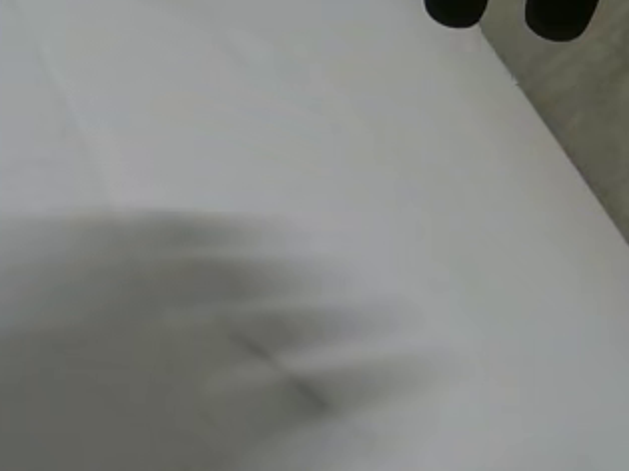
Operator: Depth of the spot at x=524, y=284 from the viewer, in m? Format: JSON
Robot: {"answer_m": 0.420}
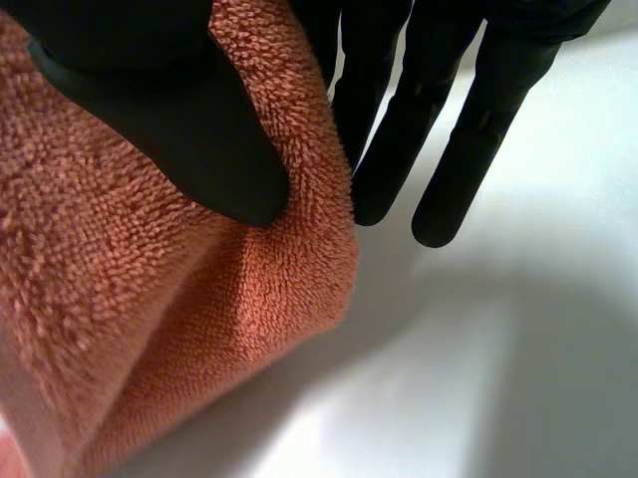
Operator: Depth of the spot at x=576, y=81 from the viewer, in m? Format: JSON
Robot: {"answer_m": 0.377}
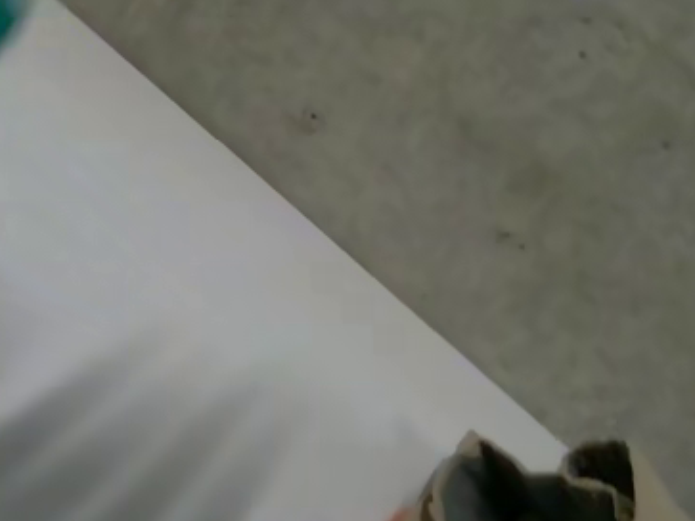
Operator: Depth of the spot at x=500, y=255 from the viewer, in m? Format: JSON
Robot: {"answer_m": 0.695}
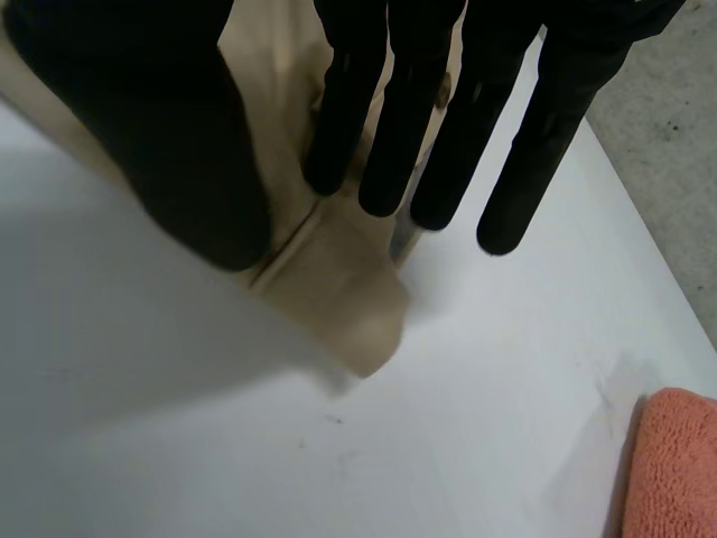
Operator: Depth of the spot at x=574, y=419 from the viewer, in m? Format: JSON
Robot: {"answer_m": 0.221}
